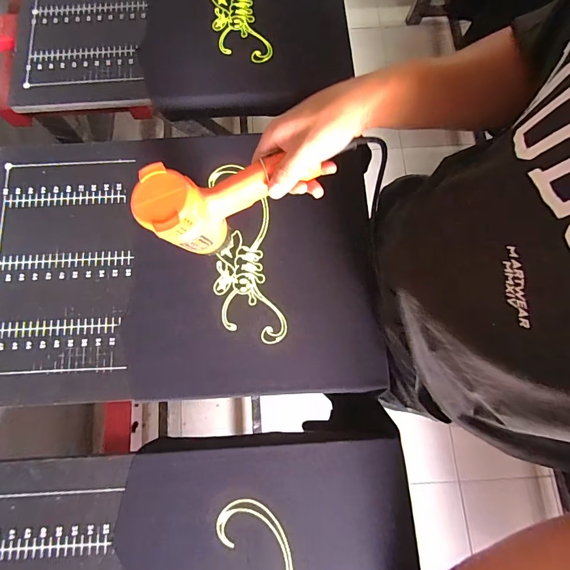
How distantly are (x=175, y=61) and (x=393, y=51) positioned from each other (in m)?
1.59

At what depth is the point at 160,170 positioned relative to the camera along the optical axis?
334 mm

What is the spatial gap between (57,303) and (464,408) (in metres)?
0.54

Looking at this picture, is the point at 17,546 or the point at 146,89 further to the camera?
the point at 146,89

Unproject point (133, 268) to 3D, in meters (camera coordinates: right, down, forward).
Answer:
(-0.231, -0.028, 0.550)

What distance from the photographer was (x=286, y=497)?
52.4 cm

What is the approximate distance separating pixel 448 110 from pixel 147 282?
0.45m

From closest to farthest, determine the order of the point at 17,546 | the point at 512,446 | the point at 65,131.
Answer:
the point at 512,446 < the point at 17,546 < the point at 65,131

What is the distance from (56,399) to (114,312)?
0.14 m

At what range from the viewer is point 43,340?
53.0 centimetres

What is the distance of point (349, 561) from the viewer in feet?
1.72

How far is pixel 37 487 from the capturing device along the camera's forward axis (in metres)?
0.51

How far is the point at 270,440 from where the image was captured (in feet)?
1.79

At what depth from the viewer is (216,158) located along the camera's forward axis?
0.59 m

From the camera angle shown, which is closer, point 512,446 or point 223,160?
point 512,446

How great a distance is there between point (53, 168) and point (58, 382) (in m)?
0.33

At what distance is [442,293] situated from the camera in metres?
0.36

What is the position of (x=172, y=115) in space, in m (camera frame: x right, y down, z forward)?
(-0.208, -0.313, 0.640)

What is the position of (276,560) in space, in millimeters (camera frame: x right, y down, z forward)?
(-14, 343, 519)

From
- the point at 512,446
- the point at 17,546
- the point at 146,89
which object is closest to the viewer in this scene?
the point at 512,446

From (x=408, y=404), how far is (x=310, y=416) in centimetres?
28.8

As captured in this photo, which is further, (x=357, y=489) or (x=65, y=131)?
(x=65, y=131)

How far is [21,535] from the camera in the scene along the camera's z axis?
1.632 feet
